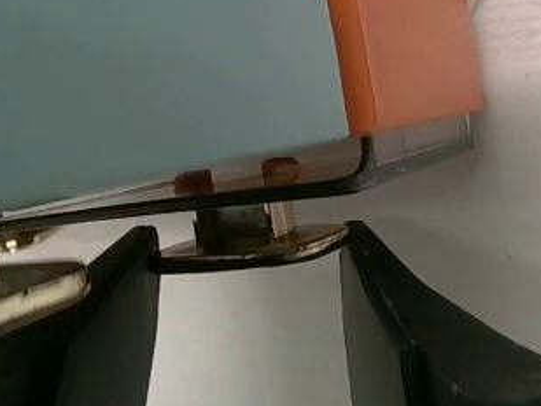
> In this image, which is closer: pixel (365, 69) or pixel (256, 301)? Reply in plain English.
Of pixel (365, 69) and pixel (256, 301), the shallower in depth is pixel (365, 69).
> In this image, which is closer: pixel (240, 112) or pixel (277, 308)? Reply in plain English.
Of pixel (240, 112) and pixel (277, 308), the shallower in depth is pixel (240, 112).
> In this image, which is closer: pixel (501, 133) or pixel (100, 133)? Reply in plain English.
Of pixel (501, 133) and pixel (100, 133), the shallower in depth is pixel (100, 133).
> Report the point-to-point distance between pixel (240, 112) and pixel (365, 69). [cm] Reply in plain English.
The straight-line distance between pixel (240, 112) and pixel (365, 69) is 2.8 centimetres.
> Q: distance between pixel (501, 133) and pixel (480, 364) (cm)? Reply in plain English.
A straight line from pixel (501, 133) to pixel (480, 364) would be 8.8 centimetres long.
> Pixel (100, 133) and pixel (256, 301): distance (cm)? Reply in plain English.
Taking depth into account, pixel (100, 133) and pixel (256, 301) are 12.5 centimetres apart.
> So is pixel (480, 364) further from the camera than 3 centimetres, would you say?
yes
